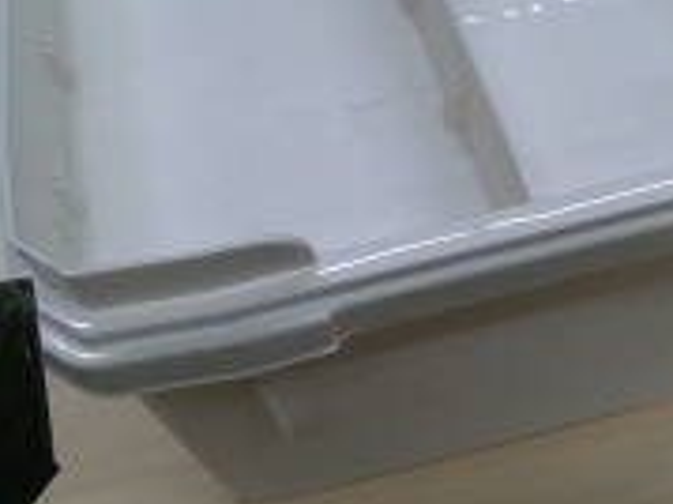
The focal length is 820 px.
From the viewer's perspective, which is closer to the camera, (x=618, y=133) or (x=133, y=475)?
(x=618, y=133)

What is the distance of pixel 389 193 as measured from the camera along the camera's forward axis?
17.3cm

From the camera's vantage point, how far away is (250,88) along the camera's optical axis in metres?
0.19

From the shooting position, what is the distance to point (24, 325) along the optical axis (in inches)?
3.45

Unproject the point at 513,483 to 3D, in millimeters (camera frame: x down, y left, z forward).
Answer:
(69, -53, 239)

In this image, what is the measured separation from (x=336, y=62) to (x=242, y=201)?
44 mm

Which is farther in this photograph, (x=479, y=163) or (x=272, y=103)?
(x=272, y=103)

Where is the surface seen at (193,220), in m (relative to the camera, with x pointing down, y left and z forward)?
(-0.007, 0.030, 0.173)

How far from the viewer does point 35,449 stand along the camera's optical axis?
89 mm

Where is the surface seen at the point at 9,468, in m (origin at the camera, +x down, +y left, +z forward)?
(0.022, 0.033, 0.084)

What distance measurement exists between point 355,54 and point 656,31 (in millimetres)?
69

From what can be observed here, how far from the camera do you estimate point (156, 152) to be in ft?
0.61

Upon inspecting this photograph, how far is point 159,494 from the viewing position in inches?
9.85

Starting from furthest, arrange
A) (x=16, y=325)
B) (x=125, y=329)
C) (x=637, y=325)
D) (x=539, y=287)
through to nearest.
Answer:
(x=637, y=325) → (x=539, y=287) → (x=125, y=329) → (x=16, y=325)

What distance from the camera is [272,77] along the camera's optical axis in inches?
7.65

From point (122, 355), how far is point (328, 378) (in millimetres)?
47

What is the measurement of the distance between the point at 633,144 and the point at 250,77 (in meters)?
0.09

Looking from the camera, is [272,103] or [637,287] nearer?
[637,287]

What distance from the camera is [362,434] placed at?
20.3 cm

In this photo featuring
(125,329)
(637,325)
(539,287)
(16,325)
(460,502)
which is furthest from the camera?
(460,502)

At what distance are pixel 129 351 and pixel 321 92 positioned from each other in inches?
3.28

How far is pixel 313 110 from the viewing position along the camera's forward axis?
0.19 metres
